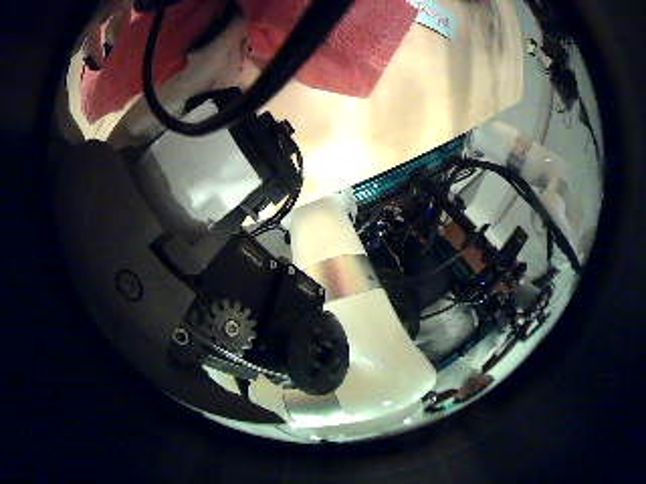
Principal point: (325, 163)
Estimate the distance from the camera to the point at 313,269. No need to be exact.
14 centimeters.
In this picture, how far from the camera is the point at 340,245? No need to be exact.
16 centimeters.
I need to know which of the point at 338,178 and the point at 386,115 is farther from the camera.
The point at 338,178.
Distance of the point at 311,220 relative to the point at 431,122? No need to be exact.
21 centimeters.
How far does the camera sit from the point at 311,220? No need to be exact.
19 centimeters.
